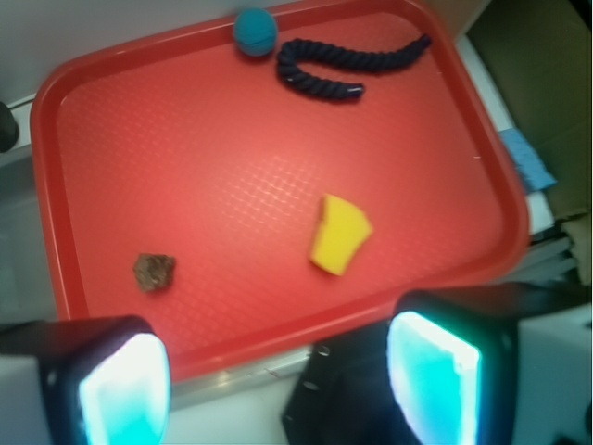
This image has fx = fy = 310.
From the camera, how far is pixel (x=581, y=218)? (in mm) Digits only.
260

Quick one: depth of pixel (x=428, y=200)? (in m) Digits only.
0.277

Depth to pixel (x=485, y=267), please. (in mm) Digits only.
257

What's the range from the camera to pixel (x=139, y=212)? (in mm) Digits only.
265

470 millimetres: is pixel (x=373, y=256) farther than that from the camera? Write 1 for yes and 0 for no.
0

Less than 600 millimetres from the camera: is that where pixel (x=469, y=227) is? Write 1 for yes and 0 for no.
1

